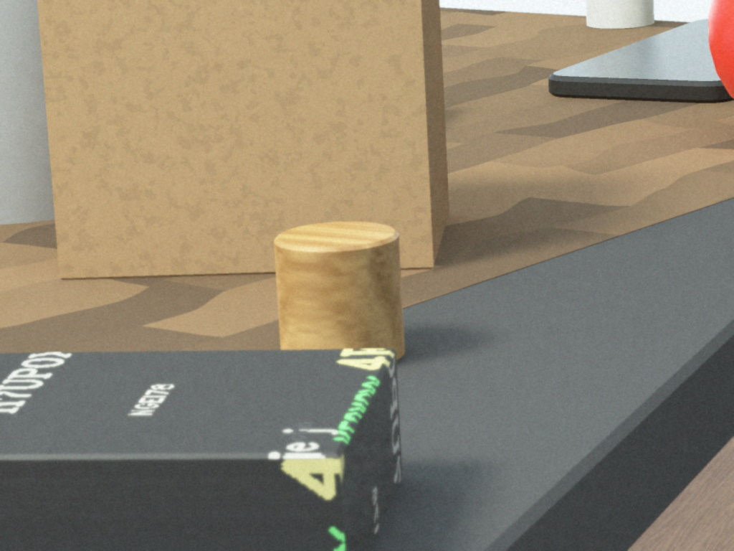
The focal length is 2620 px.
**Which is the more distant of the phone at (649, 71) and the cylinder at (340, 287)?**
phone

**the camera and the point at (448, 395) less than 1000 mm apart?**
yes

**what is distance between the cylinder at (340, 287) and the point at (25, 365)
(Unit: mm) A rough figure will do. Number only.**
105

**What's the camera depth reading for the point at (244, 282), in mm? A rough figure will do. Number only.**
722

**How far off is the point at (110, 44) from whoever took this picture, in mm? A rough figure will do. Number only.**
717

